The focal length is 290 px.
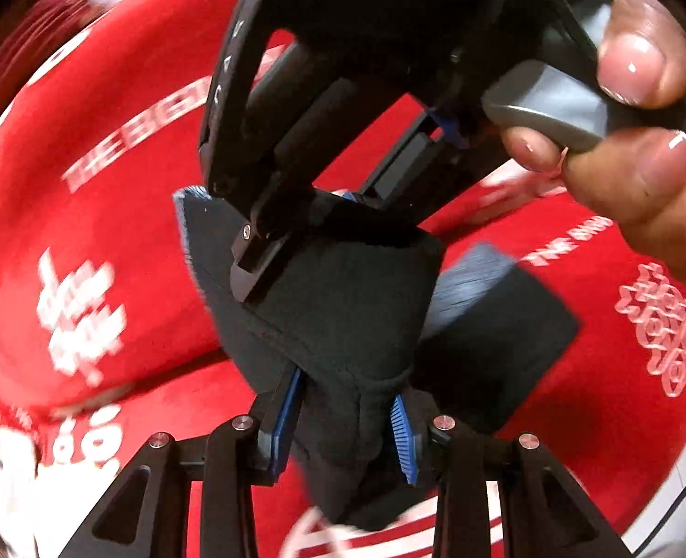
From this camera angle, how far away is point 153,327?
336 mm

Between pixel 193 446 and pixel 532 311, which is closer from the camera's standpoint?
pixel 193 446

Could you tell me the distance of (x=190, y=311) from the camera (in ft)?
1.113

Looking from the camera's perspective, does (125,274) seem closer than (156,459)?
No

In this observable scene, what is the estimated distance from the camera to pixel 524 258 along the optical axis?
0.359 m

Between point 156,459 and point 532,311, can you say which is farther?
point 532,311

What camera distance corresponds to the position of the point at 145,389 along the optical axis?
38.9 centimetres

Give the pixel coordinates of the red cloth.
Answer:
(89, 209)

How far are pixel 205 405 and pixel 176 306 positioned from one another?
0.152 metres

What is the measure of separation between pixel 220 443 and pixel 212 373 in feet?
1.242

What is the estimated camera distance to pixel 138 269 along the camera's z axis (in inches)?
11.89

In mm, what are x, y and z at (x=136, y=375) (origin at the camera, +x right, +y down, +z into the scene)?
(-364, 164, 380)

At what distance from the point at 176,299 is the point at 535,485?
0.389 metres

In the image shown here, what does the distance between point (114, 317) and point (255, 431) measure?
390mm

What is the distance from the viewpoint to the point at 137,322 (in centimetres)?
32.7

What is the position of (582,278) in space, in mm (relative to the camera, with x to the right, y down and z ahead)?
(345, -6, 303)

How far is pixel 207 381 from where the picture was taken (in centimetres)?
38.1

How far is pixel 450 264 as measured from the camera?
39.8 centimetres
